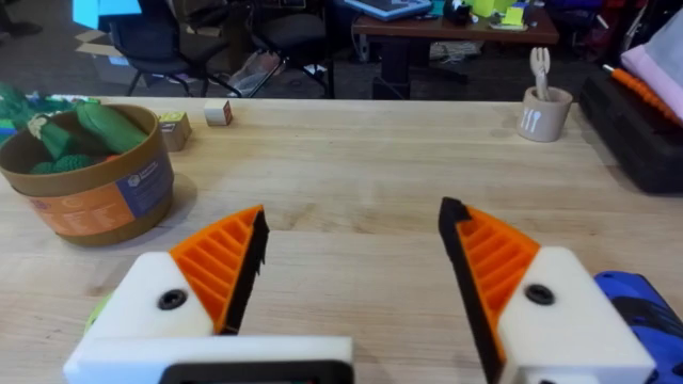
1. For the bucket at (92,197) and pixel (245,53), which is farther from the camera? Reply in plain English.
Of the bucket at (92,197) and pixel (245,53), the more remote from the camera is pixel (245,53).
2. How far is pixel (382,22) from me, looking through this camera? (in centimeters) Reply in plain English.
The camera sees pixel (382,22) at a depth of 140.0 centimeters.
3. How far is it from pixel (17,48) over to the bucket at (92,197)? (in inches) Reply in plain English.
The segment joining pixel (17,48) and the bucket at (92,197) has a length of 165.6 inches.
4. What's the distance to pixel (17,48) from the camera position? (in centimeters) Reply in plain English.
Measured from the camera, pixel (17,48) is 340.2 centimeters away.
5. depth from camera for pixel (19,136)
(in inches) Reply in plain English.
From where the picture was taken, pixel (19,136) is about 15.3 inches away.
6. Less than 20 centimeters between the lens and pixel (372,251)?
no
